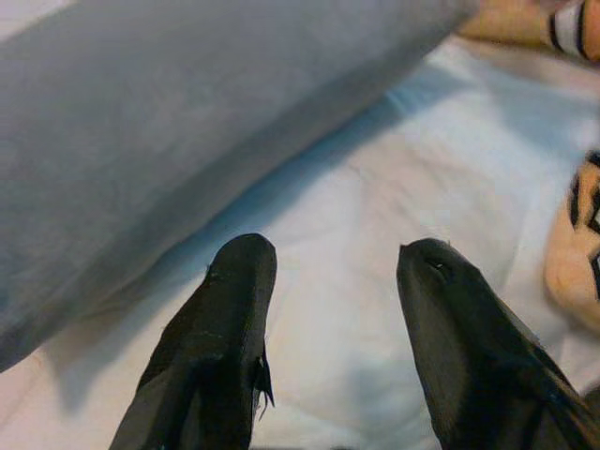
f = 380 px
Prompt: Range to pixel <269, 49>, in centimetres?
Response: 23.8 centimetres.

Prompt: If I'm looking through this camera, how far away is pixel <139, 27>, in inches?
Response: 9.2 inches.

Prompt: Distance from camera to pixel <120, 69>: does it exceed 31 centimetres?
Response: Nope.

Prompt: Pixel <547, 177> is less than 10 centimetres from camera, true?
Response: Nope.

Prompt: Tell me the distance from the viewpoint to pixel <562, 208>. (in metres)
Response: 0.279 metres.

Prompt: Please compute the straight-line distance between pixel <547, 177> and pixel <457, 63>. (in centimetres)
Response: 15.9 centimetres.

